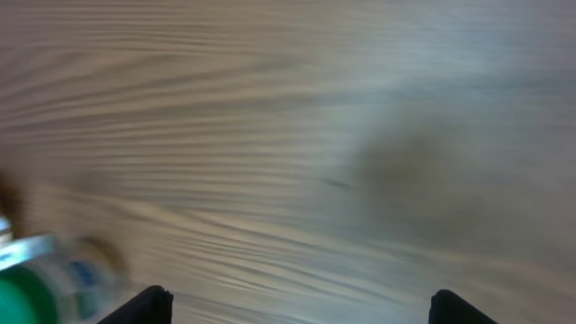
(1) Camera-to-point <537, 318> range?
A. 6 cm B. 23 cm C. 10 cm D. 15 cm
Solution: B. 23 cm
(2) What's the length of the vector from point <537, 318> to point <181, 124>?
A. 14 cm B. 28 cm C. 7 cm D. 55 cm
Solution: B. 28 cm
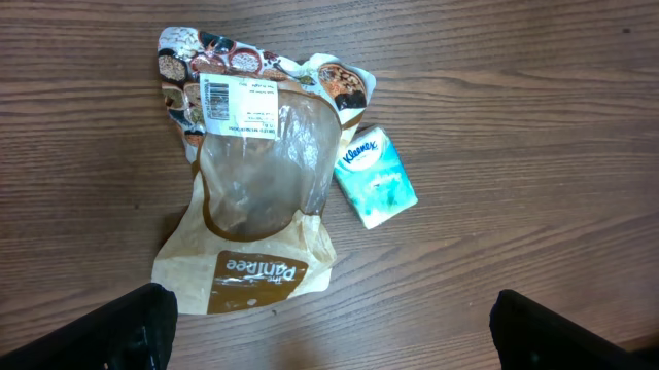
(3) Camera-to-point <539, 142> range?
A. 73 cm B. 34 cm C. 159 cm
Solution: B. 34 cm
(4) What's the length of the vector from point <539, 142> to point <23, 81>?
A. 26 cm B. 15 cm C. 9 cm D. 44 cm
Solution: D. 44 cm
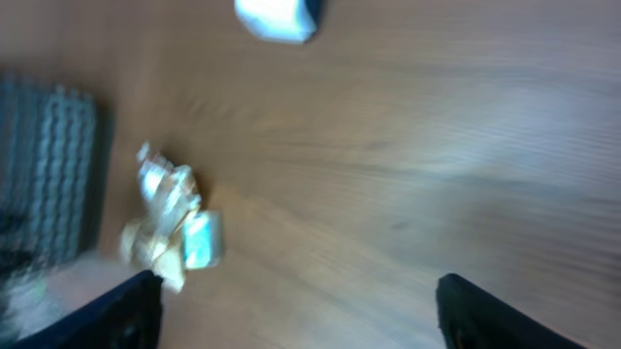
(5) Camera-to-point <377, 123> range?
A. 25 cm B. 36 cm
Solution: B. 36 cm
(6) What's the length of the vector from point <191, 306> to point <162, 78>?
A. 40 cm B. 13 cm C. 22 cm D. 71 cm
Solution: A. 40 cm
